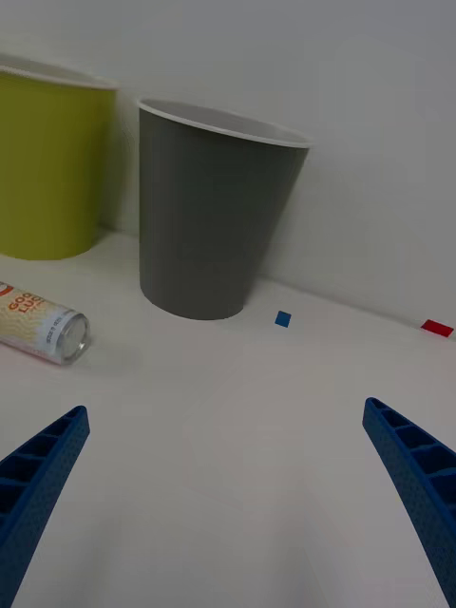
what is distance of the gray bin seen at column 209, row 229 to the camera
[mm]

404 mm

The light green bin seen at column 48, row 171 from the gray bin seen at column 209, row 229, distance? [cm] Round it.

22 cm

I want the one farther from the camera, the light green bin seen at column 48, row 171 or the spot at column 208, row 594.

the light green bin seen at column 48, row 171

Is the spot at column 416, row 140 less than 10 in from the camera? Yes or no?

no

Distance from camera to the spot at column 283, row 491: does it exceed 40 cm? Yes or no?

no

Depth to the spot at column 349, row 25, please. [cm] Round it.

43 cm

